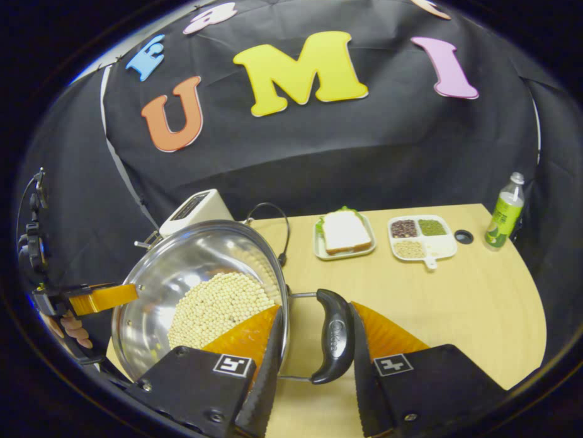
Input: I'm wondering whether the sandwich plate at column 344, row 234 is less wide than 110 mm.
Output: no
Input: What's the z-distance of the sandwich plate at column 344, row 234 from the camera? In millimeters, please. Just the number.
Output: 482
